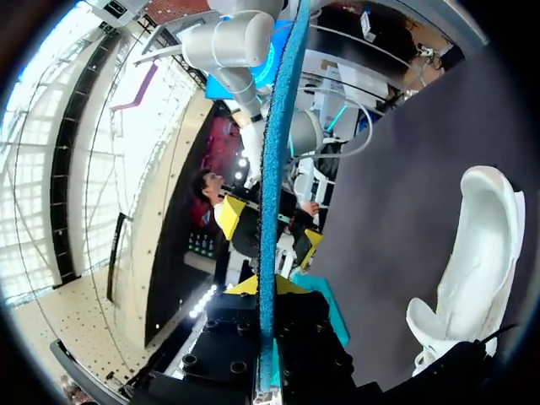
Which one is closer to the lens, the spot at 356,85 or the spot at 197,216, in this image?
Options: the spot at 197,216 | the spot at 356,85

the spot at 356,85

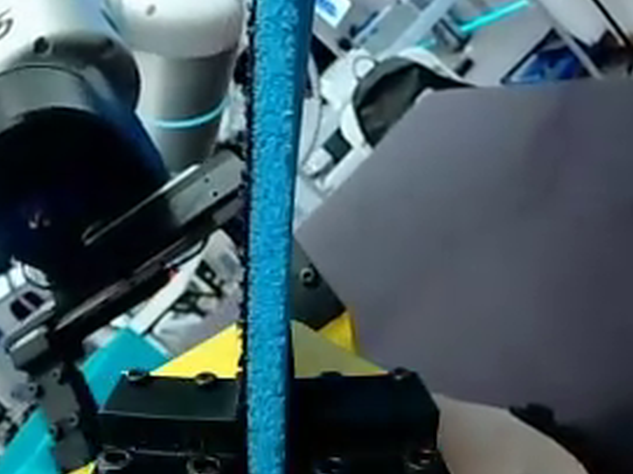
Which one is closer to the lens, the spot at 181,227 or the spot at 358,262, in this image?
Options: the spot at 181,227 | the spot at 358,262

the spot at 181,227

